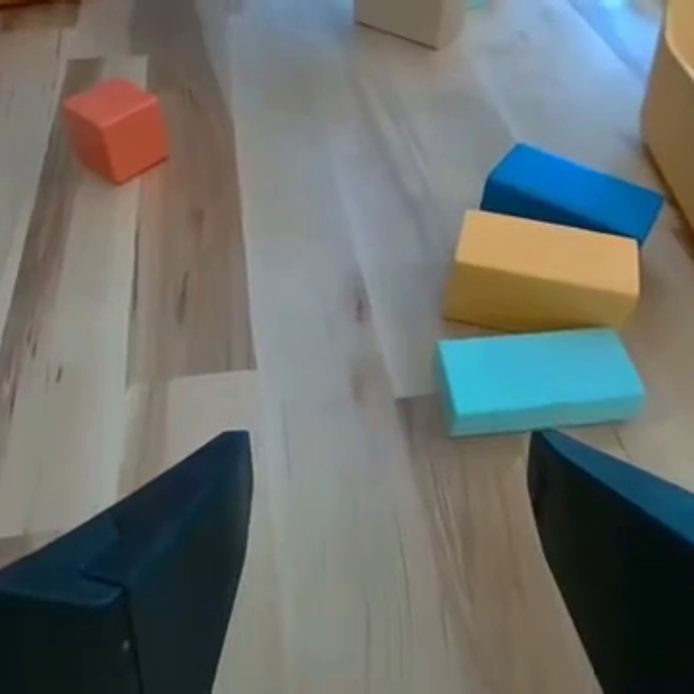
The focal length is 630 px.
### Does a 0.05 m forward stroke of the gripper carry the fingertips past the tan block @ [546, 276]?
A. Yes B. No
B. No

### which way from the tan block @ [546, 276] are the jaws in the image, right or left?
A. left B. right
A. left

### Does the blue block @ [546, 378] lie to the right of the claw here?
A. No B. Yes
B. Yes

